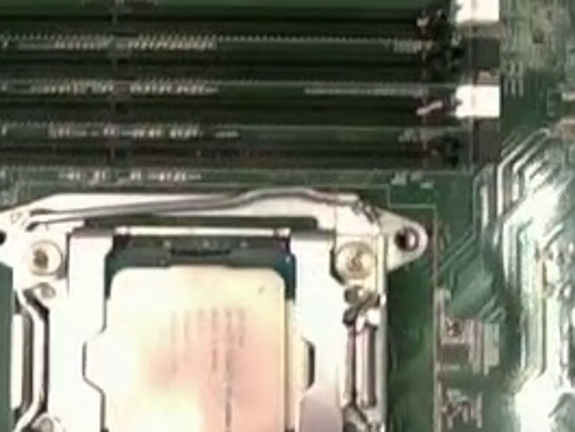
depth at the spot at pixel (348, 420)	19.1 centimetres
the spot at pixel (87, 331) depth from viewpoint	18.7 centimetres
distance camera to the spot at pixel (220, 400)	18.7 centimetres
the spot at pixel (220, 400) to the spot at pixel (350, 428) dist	3.0 centimetres
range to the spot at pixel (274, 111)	19.7 centimetres
